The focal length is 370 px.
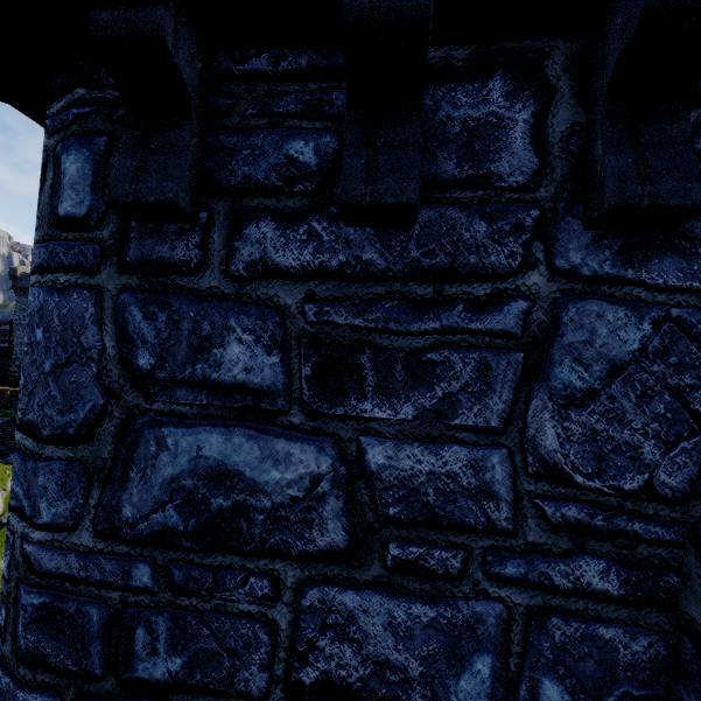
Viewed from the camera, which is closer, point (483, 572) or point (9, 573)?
point (483, 572)

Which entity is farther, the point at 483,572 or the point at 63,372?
the point at 63,372

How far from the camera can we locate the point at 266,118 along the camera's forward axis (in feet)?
5.61

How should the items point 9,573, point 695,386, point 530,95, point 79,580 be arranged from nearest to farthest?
point 695,386, point 530,95, point 79,580, point 9,573

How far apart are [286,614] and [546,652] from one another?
1.06 m

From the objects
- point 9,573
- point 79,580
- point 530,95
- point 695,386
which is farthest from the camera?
point 9,573

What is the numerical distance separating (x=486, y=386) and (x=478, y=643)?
1038mm

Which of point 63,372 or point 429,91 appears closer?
point 429,91

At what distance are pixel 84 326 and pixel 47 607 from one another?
1321mm

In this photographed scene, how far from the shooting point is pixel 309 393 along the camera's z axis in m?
1.65

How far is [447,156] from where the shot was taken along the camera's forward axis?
5.31ft

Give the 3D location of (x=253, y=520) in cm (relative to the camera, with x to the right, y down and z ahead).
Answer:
(-43, 75, 165)

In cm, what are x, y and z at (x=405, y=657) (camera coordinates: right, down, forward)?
(22, 127, 157)

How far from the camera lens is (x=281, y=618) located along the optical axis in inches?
64.1

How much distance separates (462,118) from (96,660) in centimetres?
293

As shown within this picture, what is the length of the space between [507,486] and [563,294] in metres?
0.83

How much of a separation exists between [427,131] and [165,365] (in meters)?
1.59

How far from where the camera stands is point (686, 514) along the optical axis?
148cm

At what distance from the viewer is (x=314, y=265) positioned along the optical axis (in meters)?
1.66

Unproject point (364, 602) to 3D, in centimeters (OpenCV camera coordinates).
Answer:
(6, 106, 159)

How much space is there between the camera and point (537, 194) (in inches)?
62.0

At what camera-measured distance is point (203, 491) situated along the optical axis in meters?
1.68

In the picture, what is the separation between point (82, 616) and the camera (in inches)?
67.8
